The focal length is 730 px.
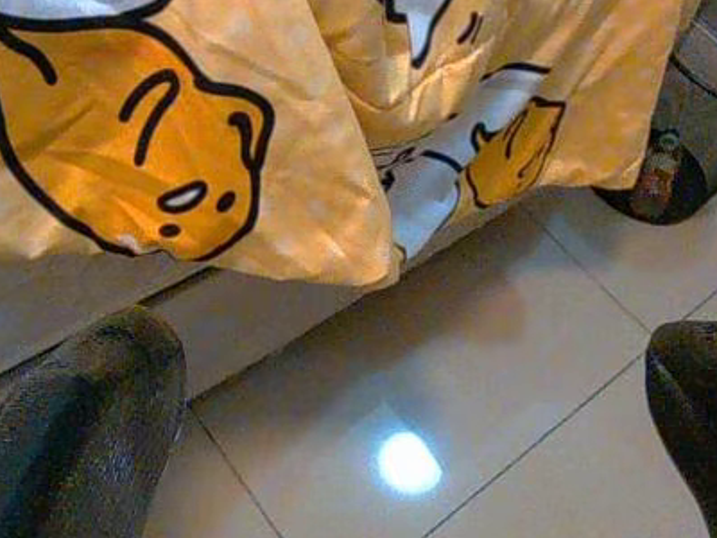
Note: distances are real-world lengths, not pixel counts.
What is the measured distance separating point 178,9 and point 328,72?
7.5cm

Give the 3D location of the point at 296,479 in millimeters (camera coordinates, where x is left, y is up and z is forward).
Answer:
(67, -225, 778)

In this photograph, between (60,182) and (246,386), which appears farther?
(246,386)

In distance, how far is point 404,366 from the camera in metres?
0.861

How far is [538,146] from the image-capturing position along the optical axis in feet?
2.284

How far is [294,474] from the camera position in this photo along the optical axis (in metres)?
0.781

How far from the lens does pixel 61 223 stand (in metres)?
0.362

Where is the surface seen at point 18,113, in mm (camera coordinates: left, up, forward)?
(151, 69, 324)

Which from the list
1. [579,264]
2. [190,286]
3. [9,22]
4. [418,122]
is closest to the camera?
[9,22]

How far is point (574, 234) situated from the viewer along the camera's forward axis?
3.284 feet

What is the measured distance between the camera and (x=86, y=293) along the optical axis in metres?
0.483

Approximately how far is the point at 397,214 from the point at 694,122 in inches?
20.12

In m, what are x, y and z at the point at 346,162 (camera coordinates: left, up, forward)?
(0.006, 0.055, 0.376)

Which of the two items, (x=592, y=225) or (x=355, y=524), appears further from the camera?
(x=592, y=225)

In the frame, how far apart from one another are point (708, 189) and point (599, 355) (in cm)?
30.8

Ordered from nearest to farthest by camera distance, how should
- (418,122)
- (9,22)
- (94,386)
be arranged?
(94,386), (9,22), (418,122)

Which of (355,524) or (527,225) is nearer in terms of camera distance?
(355,524)

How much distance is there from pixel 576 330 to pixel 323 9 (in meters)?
0.675

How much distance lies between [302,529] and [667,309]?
56.2 cm

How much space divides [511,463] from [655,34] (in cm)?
47.7

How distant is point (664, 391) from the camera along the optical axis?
0.100m

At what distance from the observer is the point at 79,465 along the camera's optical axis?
68 millimetres

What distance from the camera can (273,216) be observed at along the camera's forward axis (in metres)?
0.375
